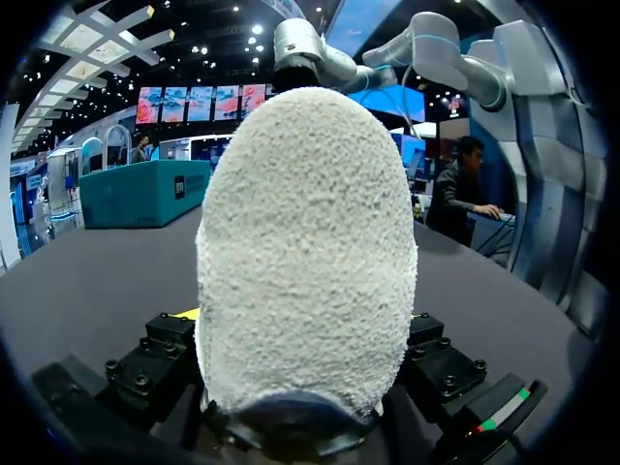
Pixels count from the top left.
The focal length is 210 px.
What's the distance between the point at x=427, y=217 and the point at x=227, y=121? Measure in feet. Roughly 16.2 feet in a straight line.
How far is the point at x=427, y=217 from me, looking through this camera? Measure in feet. It's about 4.6 feet away.
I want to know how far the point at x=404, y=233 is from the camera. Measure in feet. That's 0.2 feet.
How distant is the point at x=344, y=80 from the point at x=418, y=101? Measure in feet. 10.0 feet
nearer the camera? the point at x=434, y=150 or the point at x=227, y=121 Looks like the point at x=434, y=150.
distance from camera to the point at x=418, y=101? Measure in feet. 7.5 feet, roughly.
